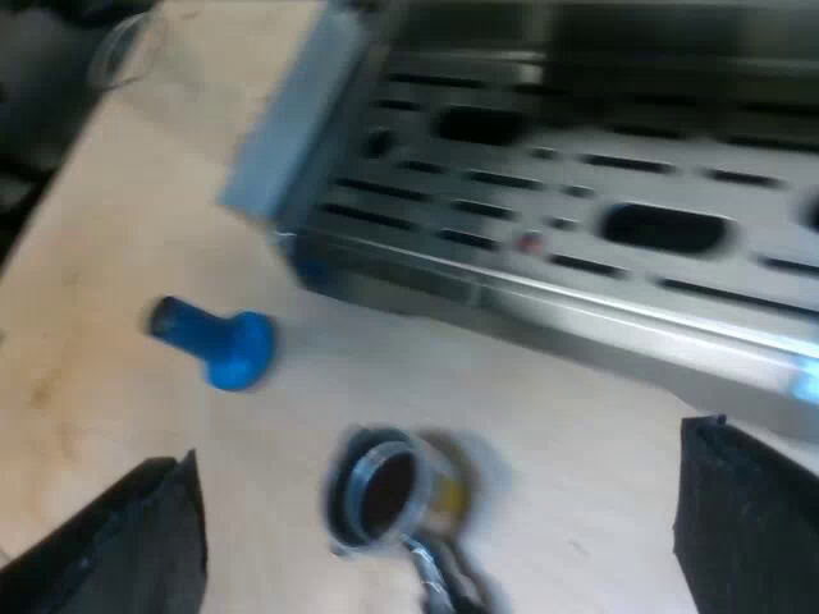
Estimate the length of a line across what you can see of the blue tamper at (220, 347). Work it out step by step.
Real size ≈ 7.5 cm
Endpoints: (148, 335), (276, 357)
Size in pixels = sqrt((276 - 148)^2 + (357 - 335)^2) = 130 px
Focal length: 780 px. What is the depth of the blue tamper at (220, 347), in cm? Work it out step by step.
Depth = focal length * real size / size in pixels = 780 * 7.5 / 130 = 45.0 cm
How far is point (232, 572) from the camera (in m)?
0.430
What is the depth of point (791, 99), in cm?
30.3
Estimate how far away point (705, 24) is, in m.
0.316
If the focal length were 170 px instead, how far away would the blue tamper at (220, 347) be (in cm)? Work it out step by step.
Depth = focal length * real size / size in pixels = 170 * 7.5 / 130 = 9.8 cm
